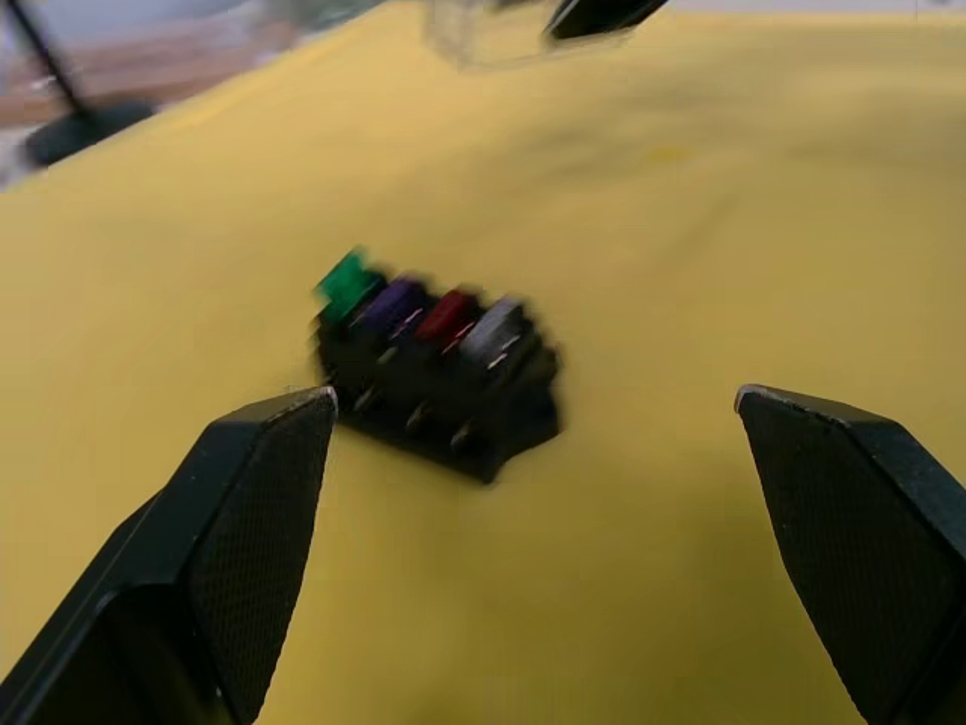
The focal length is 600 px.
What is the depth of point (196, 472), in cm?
6.6
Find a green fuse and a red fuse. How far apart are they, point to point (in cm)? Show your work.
Green fuse: at (347, 286), depth: about 17.5 cm
Red fuse: at (455, 310), depth: about 16.5 cm
Offset in the image plane: about 3.3 cm
Depth offset = 17.5 - 16.5 = 1.0 cm
Total distance = sqrt(offset in the image plane^2 + depth offset^2) = sqrt(3.3^2 + 1.0^2) = 3.4 cm
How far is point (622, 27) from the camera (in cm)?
20.1
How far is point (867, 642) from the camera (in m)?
0.069
